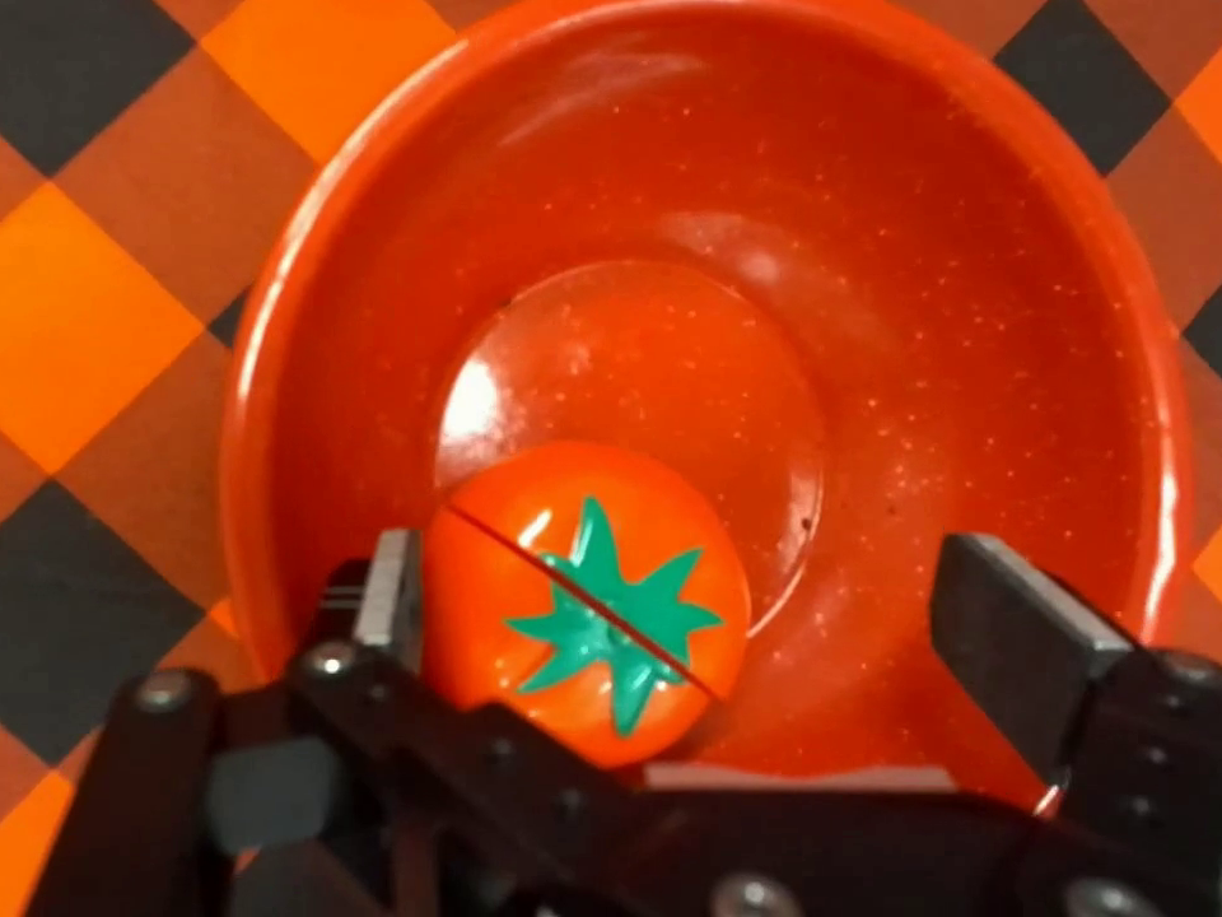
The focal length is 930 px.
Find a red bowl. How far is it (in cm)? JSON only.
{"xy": [708, 233], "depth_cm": 19.7}
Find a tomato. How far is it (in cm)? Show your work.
Position in the image: (601, 513)
Edge pixels: (427, 528), (740, 660)
Size in pixels = √((740 - 427)² + (660 - 528)²) = 340 px
Physical size ≈ 6.3 cm
Depth = focal length · physical size / size in pixels = 930 · 6.3 / 340 = 17.2 cm
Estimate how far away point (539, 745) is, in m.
0.094
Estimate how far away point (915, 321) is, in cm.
19.5
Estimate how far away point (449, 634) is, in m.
0.169
